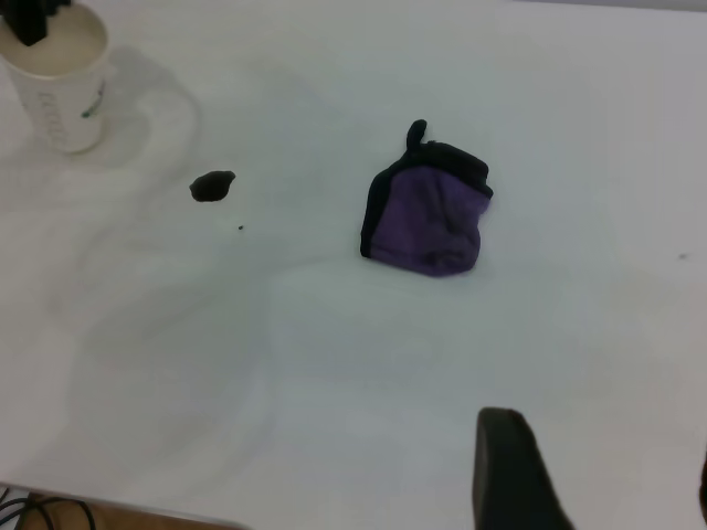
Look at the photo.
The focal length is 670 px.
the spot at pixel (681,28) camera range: 694 mm
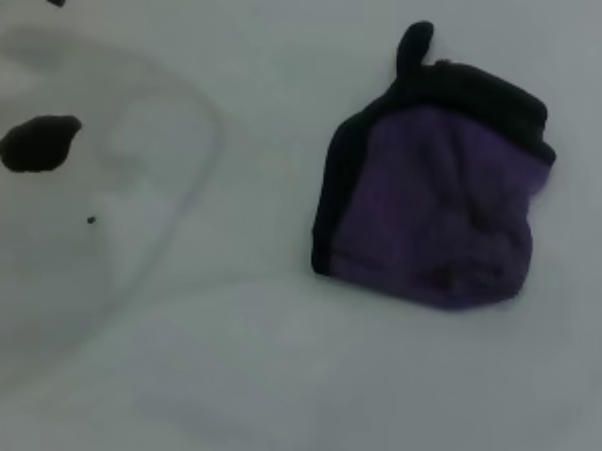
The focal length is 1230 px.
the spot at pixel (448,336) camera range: 542 mm
